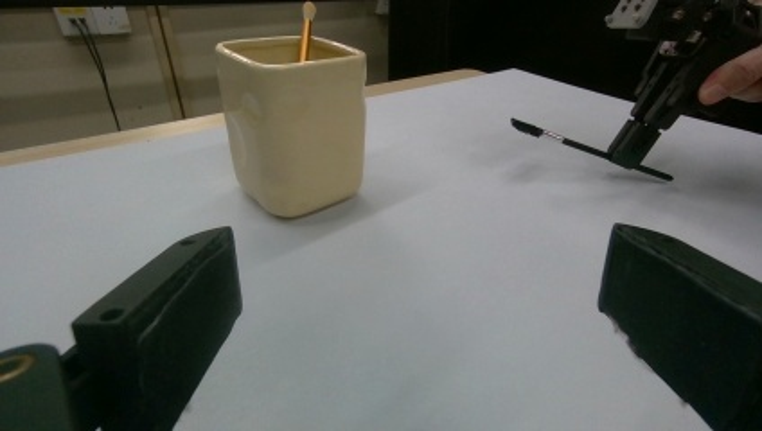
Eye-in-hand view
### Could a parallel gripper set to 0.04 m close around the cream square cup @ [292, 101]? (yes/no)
no

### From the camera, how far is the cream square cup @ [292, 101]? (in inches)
Close to 9.2 in.

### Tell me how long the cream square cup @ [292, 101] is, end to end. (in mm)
Around 137 mm, longest side.

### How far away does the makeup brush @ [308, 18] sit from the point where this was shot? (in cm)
It's about 29.4 cm away.

